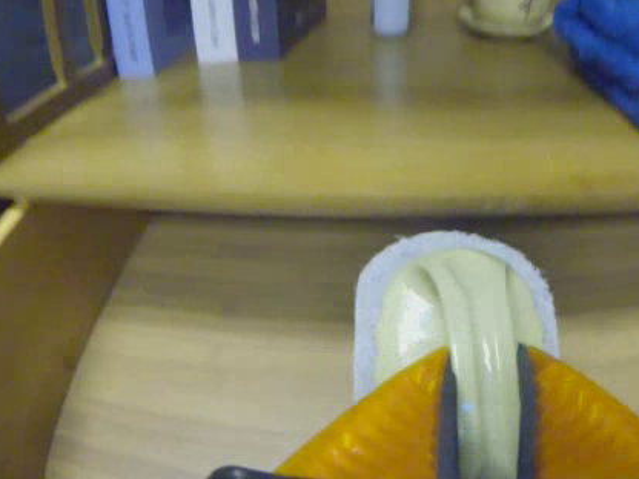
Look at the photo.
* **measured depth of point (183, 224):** 375 millimeters
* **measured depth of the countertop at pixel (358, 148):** 231 millimeters
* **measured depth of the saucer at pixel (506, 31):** 349 millimeters
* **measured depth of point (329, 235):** 353 millimeters
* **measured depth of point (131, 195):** 217 millimeters
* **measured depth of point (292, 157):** 229 millimeters
